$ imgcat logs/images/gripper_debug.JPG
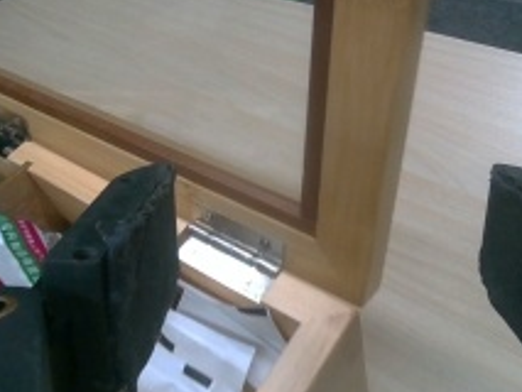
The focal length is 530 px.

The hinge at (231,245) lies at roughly 7.0 inches from the camera.
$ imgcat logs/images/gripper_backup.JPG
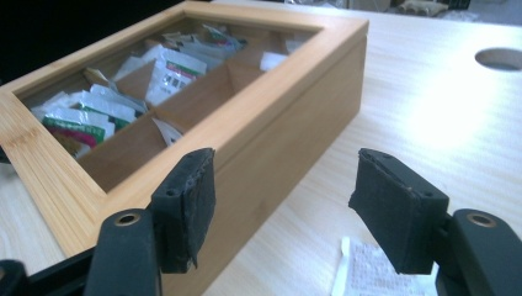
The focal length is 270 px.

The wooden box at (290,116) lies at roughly 6.5 inches from the camera.
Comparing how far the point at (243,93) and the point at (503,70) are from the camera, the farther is the point at (503,70).
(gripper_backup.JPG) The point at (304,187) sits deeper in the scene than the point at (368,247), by 1.9 inches.
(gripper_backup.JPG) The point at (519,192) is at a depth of 7.0 inches.
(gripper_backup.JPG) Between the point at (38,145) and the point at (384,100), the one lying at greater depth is the point at (384,100).
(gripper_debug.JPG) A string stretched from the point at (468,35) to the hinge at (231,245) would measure 52.7 inches.
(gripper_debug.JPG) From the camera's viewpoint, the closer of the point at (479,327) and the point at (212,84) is the point at (212,84).
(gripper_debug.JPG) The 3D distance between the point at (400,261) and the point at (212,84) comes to 5.2 inches.
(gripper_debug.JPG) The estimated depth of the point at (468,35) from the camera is 52.1 inches.
